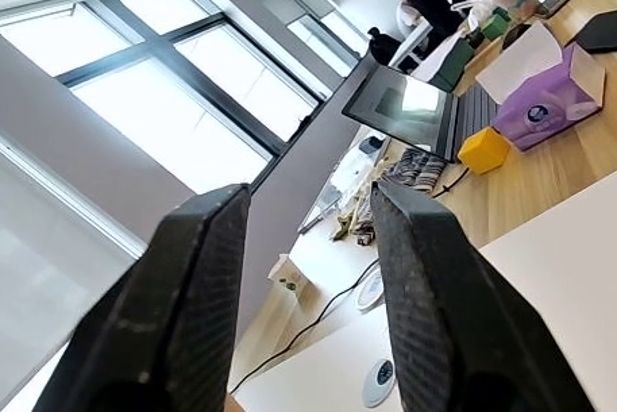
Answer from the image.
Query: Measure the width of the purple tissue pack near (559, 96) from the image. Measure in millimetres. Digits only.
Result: 81
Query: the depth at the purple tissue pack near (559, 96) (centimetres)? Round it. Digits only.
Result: 52
